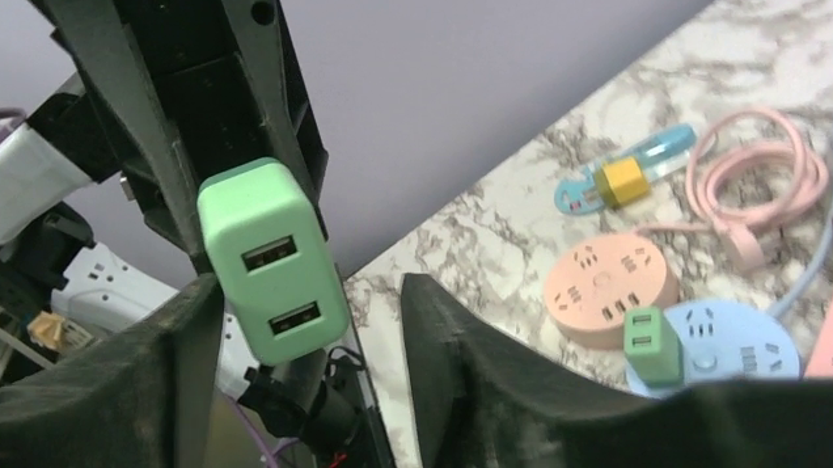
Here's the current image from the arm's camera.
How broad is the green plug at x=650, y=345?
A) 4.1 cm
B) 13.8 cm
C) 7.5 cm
A
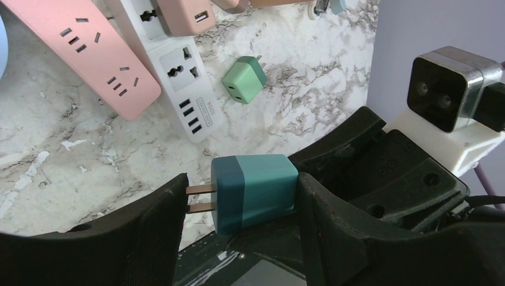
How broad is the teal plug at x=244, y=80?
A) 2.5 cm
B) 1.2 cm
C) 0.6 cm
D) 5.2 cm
D
